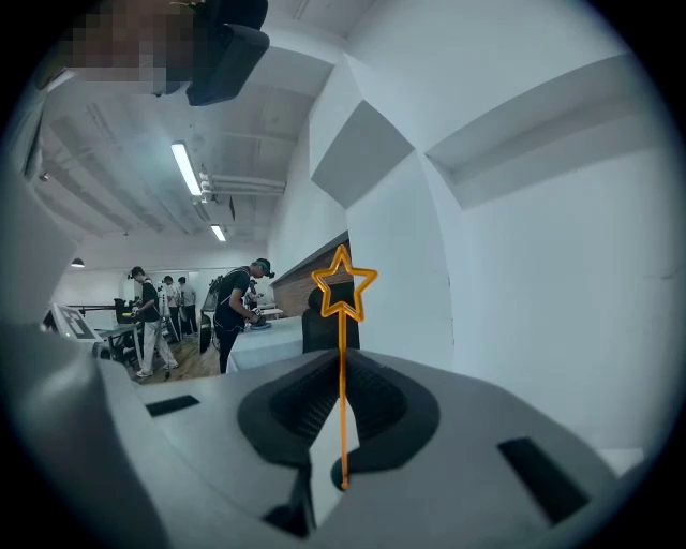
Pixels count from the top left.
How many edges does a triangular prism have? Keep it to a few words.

Nine edges

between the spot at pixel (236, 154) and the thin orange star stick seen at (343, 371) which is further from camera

The spot at pixel (236, 154).

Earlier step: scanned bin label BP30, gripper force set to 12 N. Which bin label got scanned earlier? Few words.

Bin label BP30

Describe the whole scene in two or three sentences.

A wide fisheye view looks past a grey gripper with dark ribbed pads, with an orange star-topped stick upright in front of it. Behind it is a white-walled room with strip lights on the ceiling. Several people in dark or light tops are standing around tables on the left.

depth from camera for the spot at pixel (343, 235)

89.3 cm.

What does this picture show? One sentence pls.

A gripper's-eye view of an orange star-shaped wand in a white workroom, with people standing at tables in the background.

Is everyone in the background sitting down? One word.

No

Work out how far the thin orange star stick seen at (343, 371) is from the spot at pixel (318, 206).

119.0 cm.

